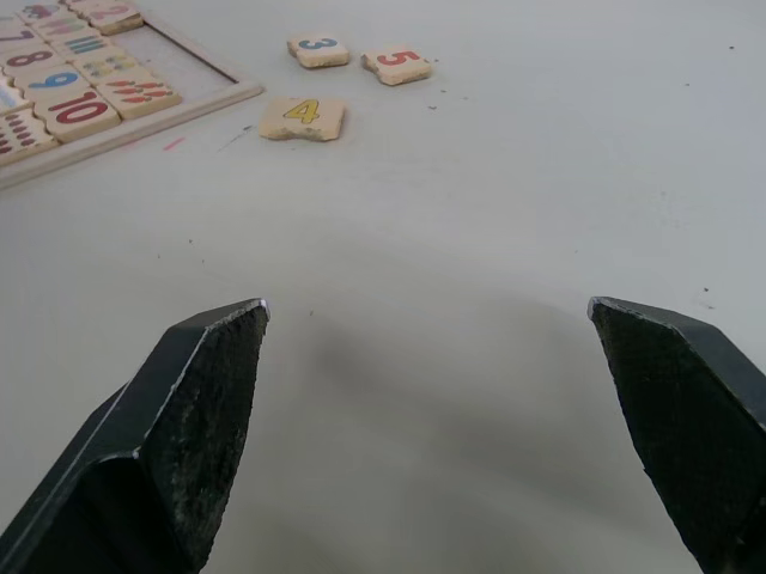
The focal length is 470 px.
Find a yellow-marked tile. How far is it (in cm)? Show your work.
Location: (400, 65)
Edge pixels: (371, 70), (426, 60)
Apparent span = √((426 - 371)² + (70 - 60)²) = 56 px
Physical span ≈ 2.9 cm
Distance = focal length × physical span / apparent span = 470 × 2.9 / 56 = 24.3 cm
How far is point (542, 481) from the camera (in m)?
0.10
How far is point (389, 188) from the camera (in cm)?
17.5
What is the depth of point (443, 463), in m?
0.10
